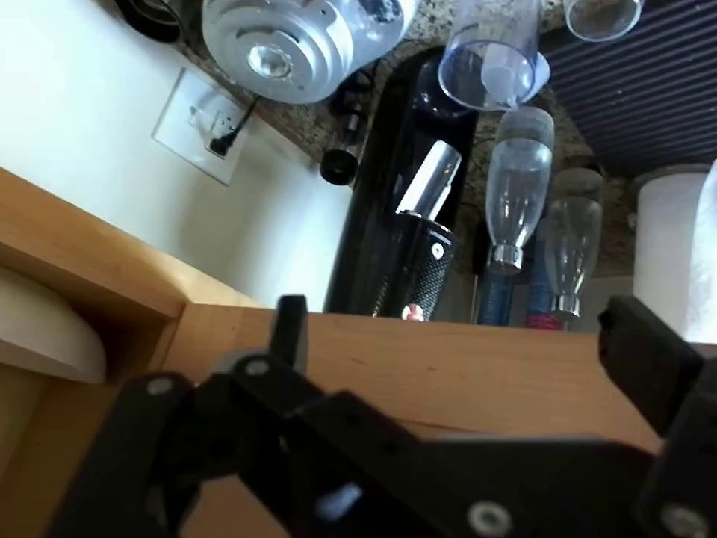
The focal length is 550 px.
**Question:** How far is pixel 522,110 from me, looking through this camera? A rough figure will do.
**Answer:** 826mm.

**Question:** From the camera, how far is pixel 87,30? A rough figure will do.
**Answer:** The camera is 725mm from pixel 87,30.

**Question:** depth from camera for pixel 195,99
A rough figure will do.
**Answer:** It's about 844mm away.

**Question:** Is it more than 300mm from the camera to pixel 16,99? Answer yes or no.
**Answer:** yes

**Question:** Estimate depth: pixel 407,255. A rough figure will do.
**Answer:** Roughly 694mm.

**Question:** Which would the camera see as farther away: pixel 285,395 or pixel 238,40?
**Answer:** The farther one is pixel 238,40.

**Question:** What distance is there between pixel 285,395 and pixel 87,30? A rough figure will do.
**Answer:** It comes to 788mm.

**Question:** Can you estimate how far pixel 238,40 is from pixel 195,99? A rough figure will do.
**Answer:** approx 249mm

